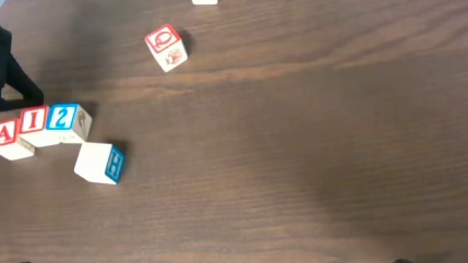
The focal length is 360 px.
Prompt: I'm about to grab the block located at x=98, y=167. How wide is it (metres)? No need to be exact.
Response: 0.04 m

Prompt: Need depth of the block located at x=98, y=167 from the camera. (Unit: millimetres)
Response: 317 mm

